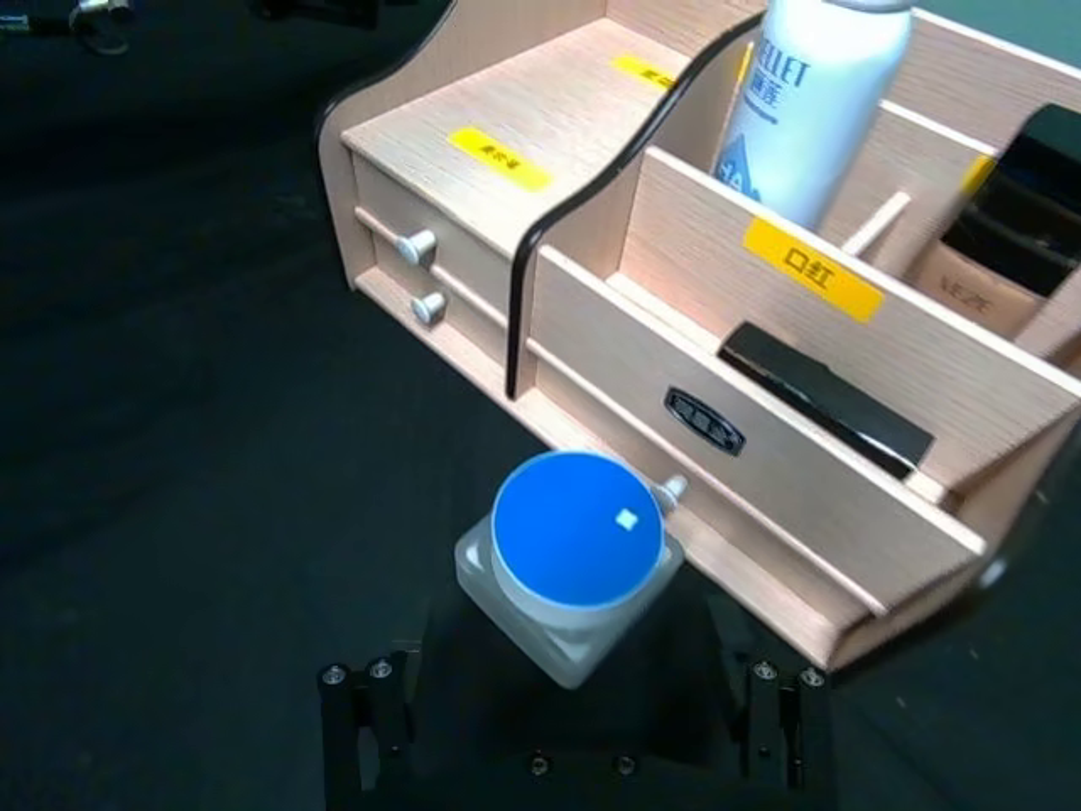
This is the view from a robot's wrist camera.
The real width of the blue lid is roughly 5cm.
